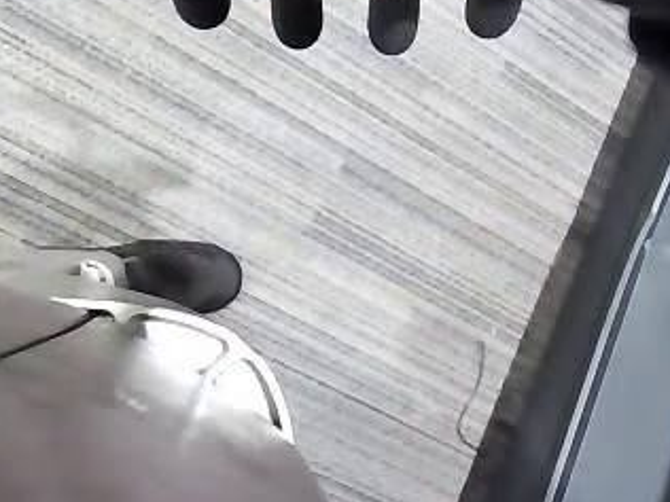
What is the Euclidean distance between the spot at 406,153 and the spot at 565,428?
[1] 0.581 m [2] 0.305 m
[2] 0.305 m
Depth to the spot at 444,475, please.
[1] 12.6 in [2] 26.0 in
[2] 26.0 in
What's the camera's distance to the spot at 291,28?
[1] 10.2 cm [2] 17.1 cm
[2] 17.1 cm
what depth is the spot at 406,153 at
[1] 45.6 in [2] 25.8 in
[2] 25.8 in
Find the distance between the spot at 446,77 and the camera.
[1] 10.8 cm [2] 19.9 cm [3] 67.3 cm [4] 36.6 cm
[3] 67.3 cm
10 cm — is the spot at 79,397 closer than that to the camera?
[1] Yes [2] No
[2] No
